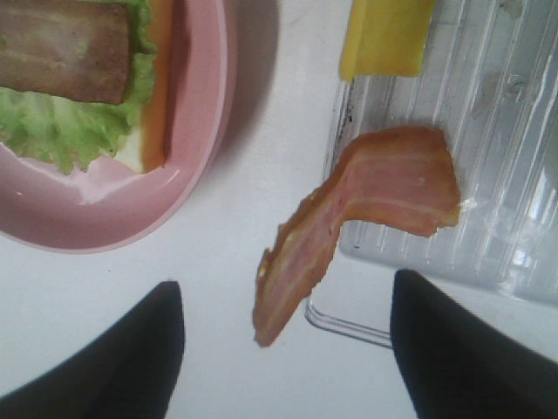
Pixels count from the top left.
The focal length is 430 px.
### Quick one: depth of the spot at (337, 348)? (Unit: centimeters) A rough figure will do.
about 24 cm

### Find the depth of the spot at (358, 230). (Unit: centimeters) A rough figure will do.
about 22 cm

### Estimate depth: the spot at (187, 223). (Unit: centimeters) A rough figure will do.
about 24 cm

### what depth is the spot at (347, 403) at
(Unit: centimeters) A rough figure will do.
about 25 cm

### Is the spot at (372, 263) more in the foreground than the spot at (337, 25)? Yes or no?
no

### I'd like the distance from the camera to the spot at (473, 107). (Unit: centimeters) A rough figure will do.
about 19 cm

